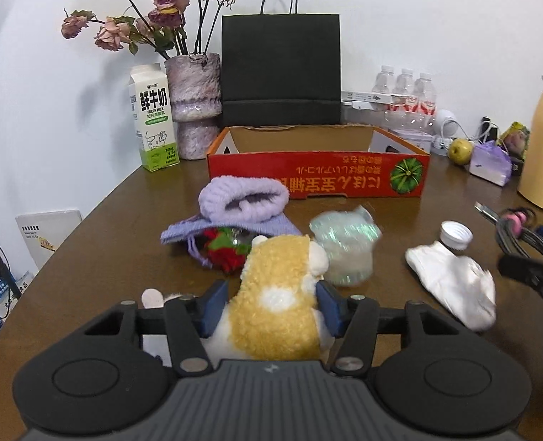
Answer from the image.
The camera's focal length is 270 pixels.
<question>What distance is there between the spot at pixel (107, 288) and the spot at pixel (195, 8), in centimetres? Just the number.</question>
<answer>66.2</answer>
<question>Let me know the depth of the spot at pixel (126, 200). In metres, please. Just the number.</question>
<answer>0.404</answer>
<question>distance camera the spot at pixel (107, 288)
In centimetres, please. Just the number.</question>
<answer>22.0</answer>
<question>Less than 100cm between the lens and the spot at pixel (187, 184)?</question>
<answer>Yes</answer>
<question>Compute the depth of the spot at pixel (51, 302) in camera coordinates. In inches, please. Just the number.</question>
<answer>7.6</answer>
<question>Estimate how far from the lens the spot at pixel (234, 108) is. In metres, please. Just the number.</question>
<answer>0.528</answer>
